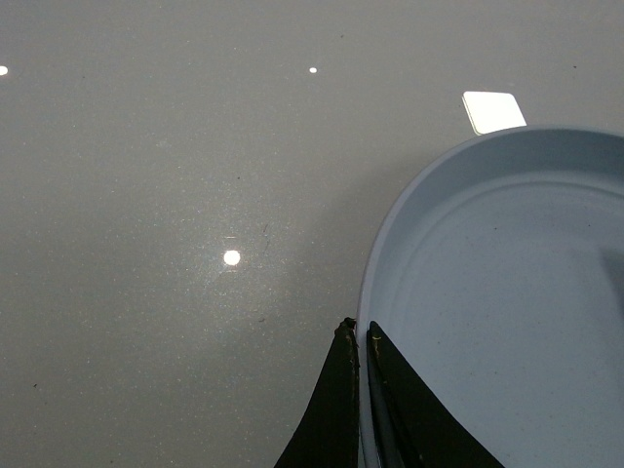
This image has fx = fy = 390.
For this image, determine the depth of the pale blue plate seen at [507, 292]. 0.131 meters
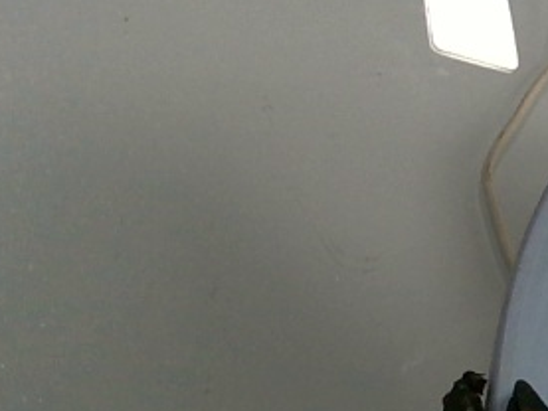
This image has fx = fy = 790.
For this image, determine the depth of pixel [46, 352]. 0.352 meters
